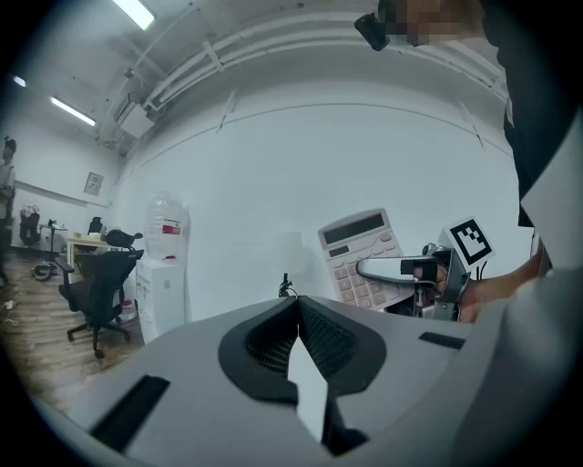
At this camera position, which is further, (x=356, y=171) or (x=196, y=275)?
(x=196, y=275)

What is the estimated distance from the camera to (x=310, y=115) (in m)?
0.854

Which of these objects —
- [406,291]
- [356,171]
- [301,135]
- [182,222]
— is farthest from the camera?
[182,222]

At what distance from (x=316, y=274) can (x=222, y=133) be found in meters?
1.408

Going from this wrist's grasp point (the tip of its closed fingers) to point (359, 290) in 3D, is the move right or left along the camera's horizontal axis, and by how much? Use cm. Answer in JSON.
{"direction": "right", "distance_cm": 9.3}

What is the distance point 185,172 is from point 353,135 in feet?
4.849

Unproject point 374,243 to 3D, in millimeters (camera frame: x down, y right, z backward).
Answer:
(19, 129, -198)

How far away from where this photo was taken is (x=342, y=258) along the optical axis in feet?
0.684

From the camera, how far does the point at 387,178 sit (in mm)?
673

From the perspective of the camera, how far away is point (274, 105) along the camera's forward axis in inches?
37.46

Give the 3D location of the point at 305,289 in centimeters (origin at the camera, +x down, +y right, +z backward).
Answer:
(30.9, 6.7, -69.3)

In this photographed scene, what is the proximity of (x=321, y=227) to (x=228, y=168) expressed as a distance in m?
0.818

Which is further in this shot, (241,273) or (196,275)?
(196,275)

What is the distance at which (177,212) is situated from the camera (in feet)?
2.869

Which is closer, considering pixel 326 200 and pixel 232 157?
pixel 326 200

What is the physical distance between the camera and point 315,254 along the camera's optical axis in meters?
0.709

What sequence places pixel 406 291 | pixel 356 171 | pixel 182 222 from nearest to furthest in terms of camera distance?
pixel 406 291, pixel 356 171, pixel 182 222

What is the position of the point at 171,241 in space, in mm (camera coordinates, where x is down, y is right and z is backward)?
(74, -897, -825)

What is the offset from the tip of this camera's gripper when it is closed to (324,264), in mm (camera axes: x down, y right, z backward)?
(121, 157, -581)

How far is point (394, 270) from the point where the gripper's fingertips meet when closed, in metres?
0.135

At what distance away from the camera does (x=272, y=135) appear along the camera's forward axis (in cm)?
89.3

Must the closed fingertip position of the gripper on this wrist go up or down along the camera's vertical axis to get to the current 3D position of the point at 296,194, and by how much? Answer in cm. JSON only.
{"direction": "up", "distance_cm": 26.5}

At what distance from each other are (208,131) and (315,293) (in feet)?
5.679

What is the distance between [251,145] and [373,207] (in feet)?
3.081

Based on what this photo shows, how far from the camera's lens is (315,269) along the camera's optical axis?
2.289 ft

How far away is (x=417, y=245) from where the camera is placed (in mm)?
586

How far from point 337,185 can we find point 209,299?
1.114 m
